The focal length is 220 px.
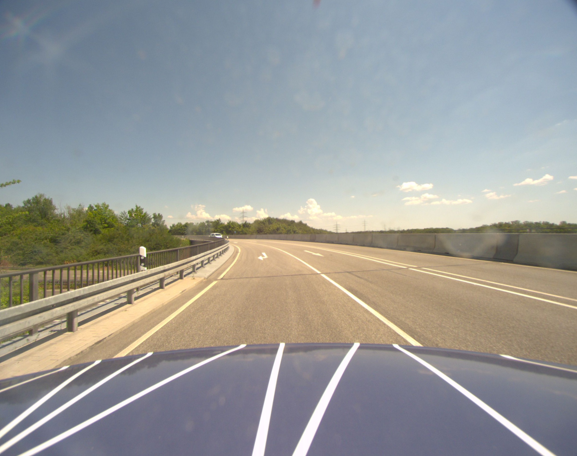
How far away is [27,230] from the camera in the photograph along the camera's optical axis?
183 ft

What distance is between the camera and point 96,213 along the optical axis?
61.4 meters

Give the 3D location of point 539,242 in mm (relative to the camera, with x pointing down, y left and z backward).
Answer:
(543, -9403, -8500)

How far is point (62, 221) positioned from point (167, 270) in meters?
99.2

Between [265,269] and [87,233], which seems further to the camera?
[87,233]

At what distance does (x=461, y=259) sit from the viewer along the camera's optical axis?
1145cm

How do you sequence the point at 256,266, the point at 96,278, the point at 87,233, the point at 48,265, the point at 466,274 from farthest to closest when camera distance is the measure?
the point at 87,233
the point at 48,265
the point at 256,266
the point at 466,274
the point at 96,278

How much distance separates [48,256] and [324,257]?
6833 cm

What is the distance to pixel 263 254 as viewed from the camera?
57.7 ft

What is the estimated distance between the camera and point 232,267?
11.6m

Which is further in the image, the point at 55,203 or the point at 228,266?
the point at 55,203

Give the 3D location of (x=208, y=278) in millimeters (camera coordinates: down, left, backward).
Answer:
(1941, 3094, -8398)

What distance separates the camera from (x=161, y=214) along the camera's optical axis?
64.0 metres

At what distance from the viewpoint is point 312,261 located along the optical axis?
12586 mm

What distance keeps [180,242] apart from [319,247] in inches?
2015

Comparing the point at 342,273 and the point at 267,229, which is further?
the point at 267,229

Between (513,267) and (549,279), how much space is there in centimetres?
234

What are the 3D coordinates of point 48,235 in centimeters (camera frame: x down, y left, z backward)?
(195, 5931, -5276)

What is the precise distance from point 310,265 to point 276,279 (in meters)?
3.27

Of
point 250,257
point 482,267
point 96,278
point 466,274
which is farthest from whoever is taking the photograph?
point 250,257

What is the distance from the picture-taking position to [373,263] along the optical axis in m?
11.0

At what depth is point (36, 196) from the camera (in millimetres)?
66621

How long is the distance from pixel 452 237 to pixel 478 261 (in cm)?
226
